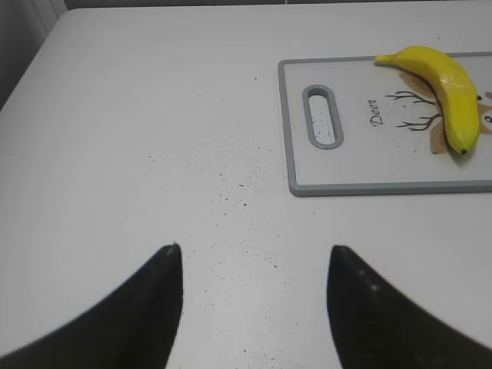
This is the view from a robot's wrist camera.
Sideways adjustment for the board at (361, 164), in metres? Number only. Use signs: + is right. 0.120
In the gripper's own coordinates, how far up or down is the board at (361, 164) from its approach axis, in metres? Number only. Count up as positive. -0.065
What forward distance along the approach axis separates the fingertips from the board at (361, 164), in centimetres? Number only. 29.4
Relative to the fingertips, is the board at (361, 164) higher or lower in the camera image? higher
